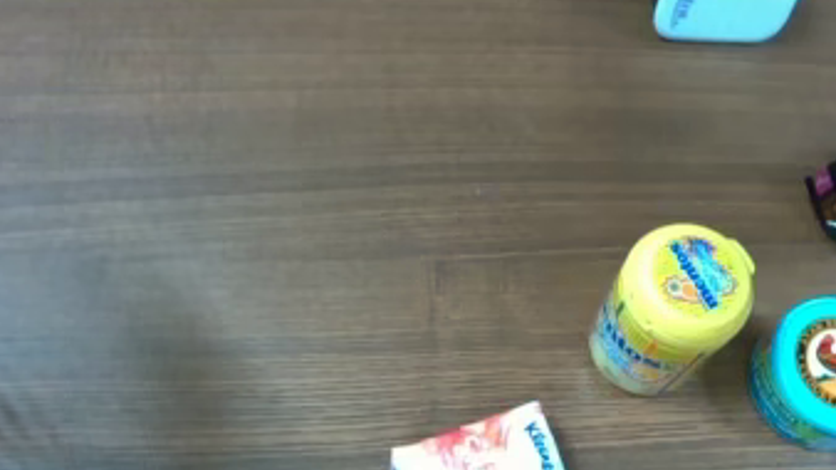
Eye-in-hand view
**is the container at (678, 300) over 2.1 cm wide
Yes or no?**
Yes.

